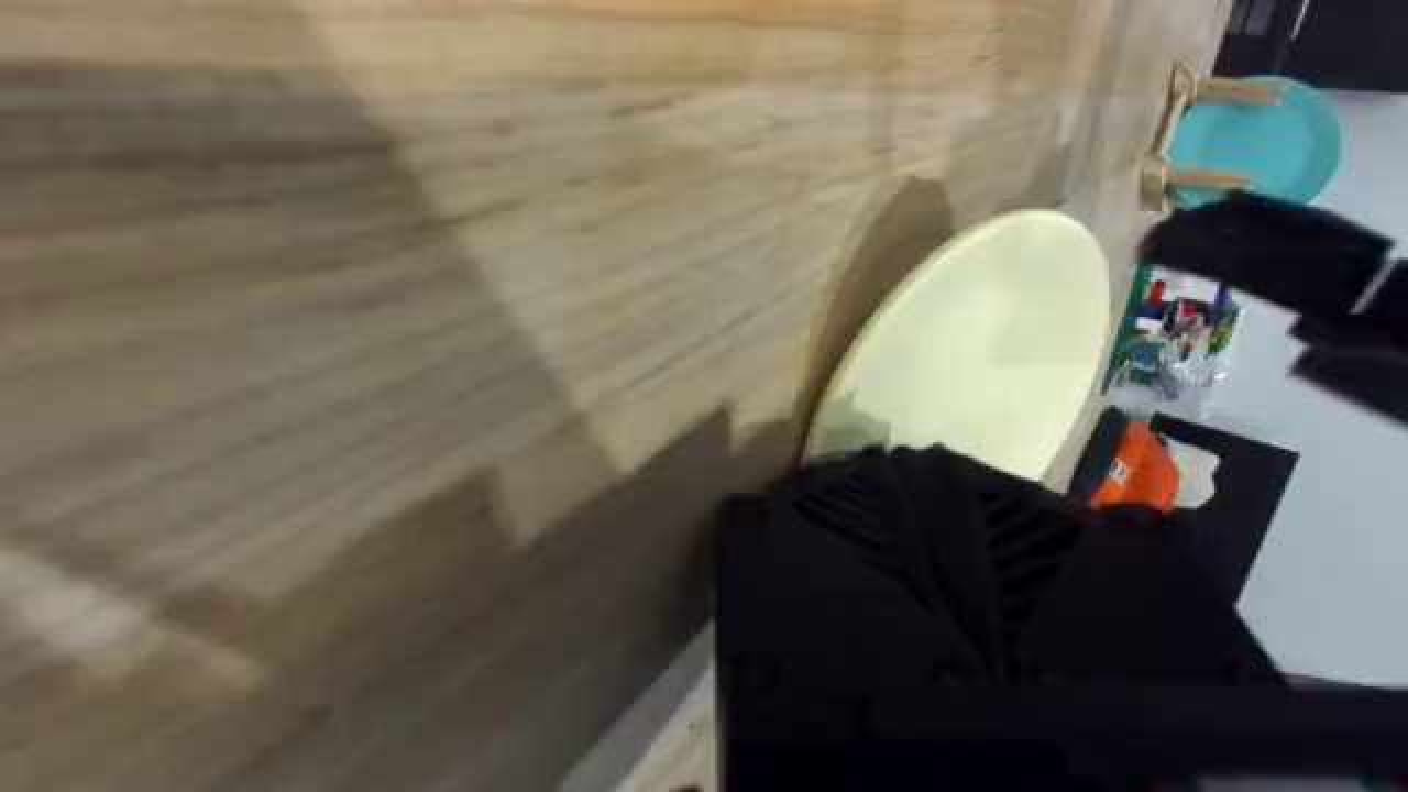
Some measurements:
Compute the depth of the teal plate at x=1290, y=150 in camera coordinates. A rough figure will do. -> 61 cm
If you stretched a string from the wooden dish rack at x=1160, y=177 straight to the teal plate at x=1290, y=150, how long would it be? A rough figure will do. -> 10 cm
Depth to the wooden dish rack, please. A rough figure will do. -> 61 cm
